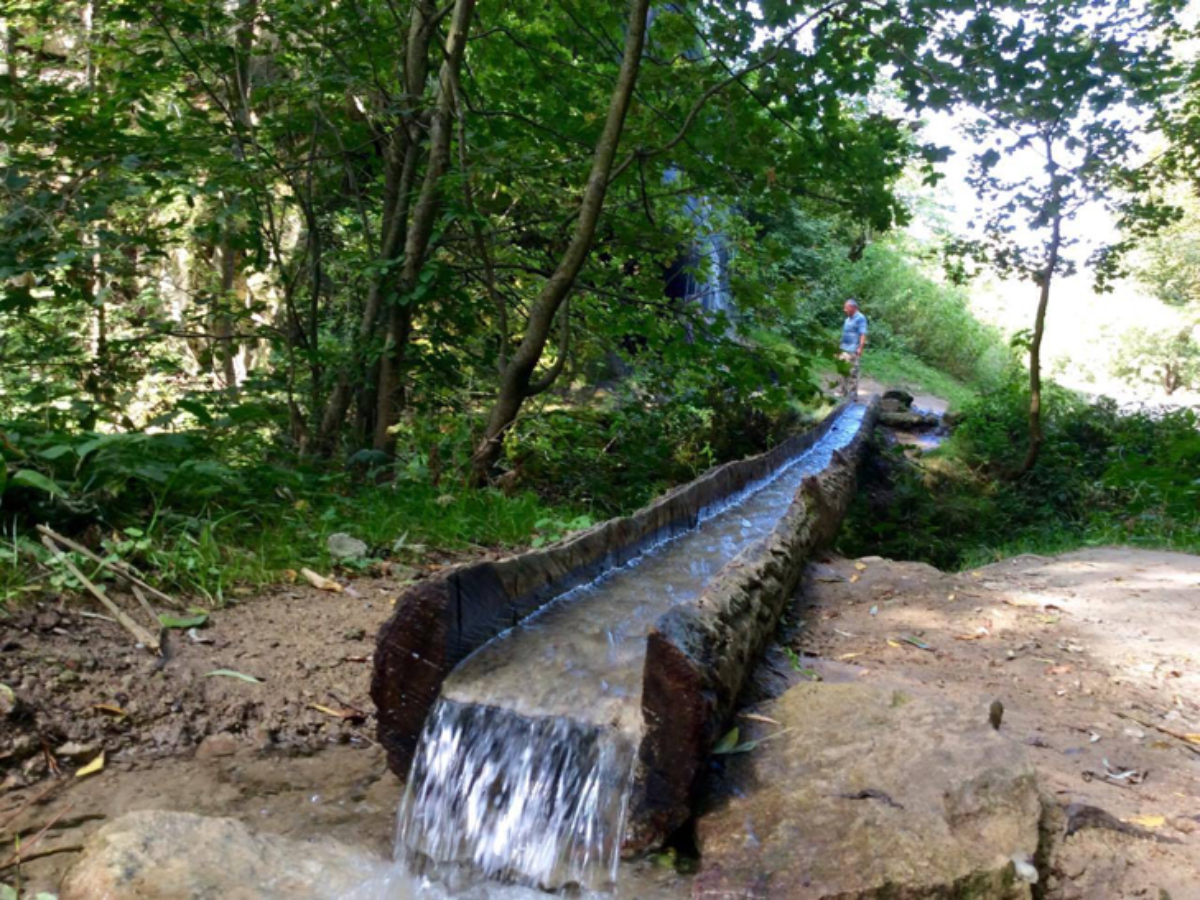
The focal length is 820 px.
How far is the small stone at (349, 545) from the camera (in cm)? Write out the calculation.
Edges: (326, 545), (368, 547)
True span ≈ 22.5 cm
Span in the image = √((368 - 326)² + (547 - 545)²) = 42 px
Distance = focal length × true span / span in the image = 820 × 22.5 / 42 = 439.3 cm
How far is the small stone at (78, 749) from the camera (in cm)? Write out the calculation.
Edges: (55, 749), (96, 751)
True span ≈ 13.3 cm
Span in the image = √((96 - 55)² + (751 - 749)²) = 41 px
Distance = focal length × true span / span in the image = 820 × 13.3 / 41 = 266.0 cm
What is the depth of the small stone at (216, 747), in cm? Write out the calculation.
Edges: (195, 753), (238, 745)
True span ≈ 15.3 cm
Span in the image = √((238 - 195)² + (753 - 745)²) = 44 px
Distance = focal length × true span / span in the image = 820 × 15.3 / 44 = 285.1 cm
